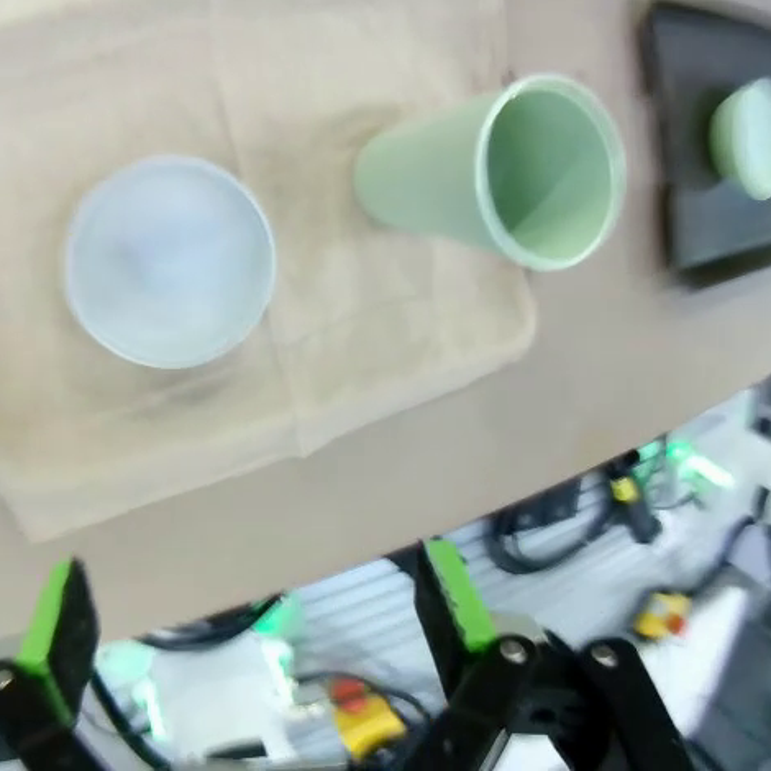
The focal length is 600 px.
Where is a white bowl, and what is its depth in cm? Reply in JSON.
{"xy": [171, 246], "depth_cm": 33.7}
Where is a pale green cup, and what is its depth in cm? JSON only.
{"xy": [514, 173], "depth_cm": 30.0}
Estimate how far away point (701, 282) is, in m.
0.48
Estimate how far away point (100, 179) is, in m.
0.33
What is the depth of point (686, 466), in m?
0.78
